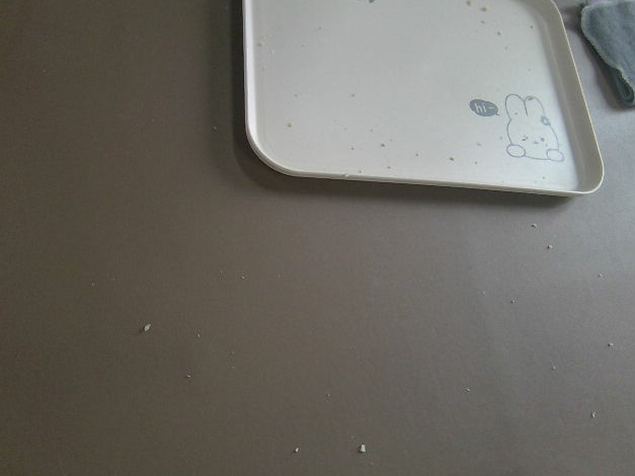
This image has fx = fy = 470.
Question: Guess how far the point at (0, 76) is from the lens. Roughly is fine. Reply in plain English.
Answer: The distance from the camera to the point at (0, 76) is 28 cm.

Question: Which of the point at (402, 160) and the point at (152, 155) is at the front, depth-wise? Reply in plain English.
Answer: Between the point at (152, 155) and the point at (402, 160), the nearer to the camera turns out to be the point at (152, 155).

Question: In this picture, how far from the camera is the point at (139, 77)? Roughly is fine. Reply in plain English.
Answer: The camera sees the point at (139, 77) at a depth of 31 cm.

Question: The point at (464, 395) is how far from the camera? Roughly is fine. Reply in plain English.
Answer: The point at (464, 395) appears at a camera distance of 31 cm.

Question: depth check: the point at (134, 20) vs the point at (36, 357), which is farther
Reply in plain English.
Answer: Of the point at (134, 20) and the point at (36, 357), the camera is farther from the point at (134, 20).

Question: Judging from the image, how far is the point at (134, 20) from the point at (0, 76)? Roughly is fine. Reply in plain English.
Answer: Between the point at (134, 20) and the point at (0, 76), the distance is 9 cm.

